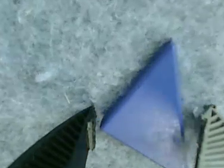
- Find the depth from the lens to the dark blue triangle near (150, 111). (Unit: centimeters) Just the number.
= 11.1
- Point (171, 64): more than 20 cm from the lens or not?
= no
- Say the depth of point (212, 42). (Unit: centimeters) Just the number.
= 10.2
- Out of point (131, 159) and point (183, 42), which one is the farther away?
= point (131, 159)
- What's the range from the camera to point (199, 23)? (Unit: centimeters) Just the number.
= 9.9
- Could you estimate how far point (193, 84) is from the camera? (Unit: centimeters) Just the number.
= 11.0
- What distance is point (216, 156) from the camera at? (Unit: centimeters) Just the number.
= 9.1
